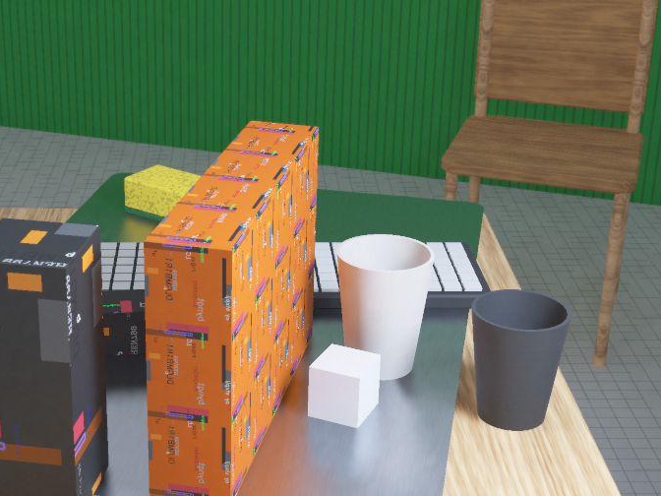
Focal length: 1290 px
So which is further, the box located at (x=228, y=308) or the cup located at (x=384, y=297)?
the cup
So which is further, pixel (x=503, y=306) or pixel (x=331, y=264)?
pixel (x=331, y=264)
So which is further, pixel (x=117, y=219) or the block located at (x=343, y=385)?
pixel (x=117, y=219)
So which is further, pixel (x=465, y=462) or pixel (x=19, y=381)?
pixel (x=465, y=462)
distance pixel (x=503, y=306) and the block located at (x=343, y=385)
around 14.4 centimetres
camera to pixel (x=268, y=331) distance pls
around 93.7 centimetres
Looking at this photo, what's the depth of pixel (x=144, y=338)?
around 107.6 centimetres
